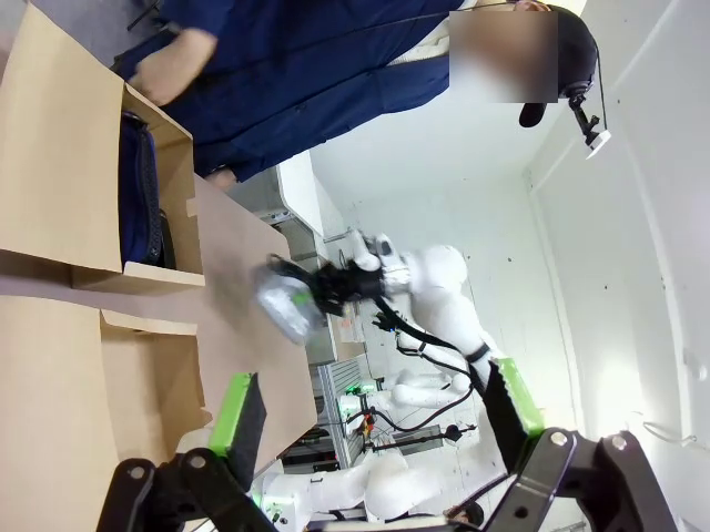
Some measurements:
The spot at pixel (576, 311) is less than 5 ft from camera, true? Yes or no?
No.
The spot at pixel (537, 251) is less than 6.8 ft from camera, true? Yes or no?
No.
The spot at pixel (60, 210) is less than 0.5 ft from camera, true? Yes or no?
No.
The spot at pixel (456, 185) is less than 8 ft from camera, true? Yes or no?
No.
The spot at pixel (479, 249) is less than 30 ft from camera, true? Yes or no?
Yes.
